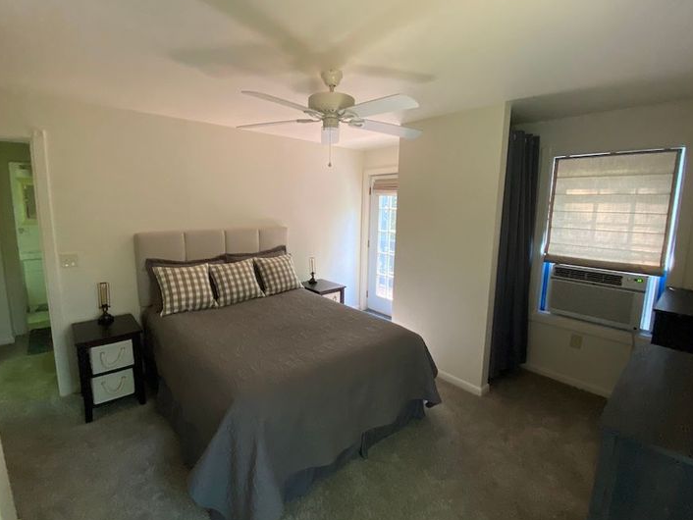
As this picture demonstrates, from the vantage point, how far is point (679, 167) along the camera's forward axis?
7.84 feet

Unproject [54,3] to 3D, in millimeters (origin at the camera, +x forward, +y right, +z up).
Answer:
(1207, -1134, 997)

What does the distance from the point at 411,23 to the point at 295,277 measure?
2482 millimetres

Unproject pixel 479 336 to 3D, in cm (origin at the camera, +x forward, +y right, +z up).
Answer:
(273, 110, -62)

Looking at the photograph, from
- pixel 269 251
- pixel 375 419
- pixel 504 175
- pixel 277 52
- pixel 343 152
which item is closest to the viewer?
pixel 277 52

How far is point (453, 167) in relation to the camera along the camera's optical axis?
8.95 ft

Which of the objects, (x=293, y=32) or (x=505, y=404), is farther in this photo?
(x=505, y=404)

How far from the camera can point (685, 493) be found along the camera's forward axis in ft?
3.28

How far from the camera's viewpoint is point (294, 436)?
5.49 feet

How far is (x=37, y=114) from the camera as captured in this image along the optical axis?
2299 millimetres

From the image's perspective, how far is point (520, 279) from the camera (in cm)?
297

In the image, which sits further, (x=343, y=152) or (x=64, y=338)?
(x=343, y=152)

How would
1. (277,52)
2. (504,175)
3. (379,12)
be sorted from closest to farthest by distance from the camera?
(379,12), (277,52), (504,175)

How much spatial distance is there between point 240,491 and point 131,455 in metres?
1.04

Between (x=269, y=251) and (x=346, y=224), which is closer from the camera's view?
(x=269, y=251)

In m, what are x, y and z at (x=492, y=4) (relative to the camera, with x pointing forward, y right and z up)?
(1.21, 0.55, 0.97)

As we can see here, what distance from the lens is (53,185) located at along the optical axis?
94.7 inches

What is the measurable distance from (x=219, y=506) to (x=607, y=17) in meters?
2.67

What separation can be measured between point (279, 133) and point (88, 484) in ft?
10.5

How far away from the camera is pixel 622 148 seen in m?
2.59

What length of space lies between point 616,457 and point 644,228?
2.25 m

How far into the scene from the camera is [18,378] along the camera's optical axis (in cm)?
278

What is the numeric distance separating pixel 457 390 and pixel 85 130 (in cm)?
372
